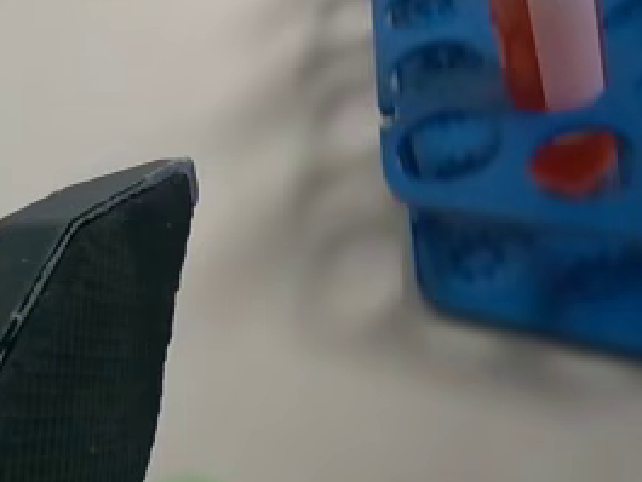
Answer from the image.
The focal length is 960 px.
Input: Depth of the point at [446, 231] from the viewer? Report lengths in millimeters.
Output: 266 millimeters.
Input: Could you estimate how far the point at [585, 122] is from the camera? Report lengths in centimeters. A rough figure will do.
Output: 23 centimeters.
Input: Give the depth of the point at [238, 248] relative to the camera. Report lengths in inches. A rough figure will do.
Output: 12 inches.
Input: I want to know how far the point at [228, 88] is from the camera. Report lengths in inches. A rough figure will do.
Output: 15 inches.
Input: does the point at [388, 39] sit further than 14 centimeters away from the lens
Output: Yes.
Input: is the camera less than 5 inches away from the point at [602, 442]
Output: No.
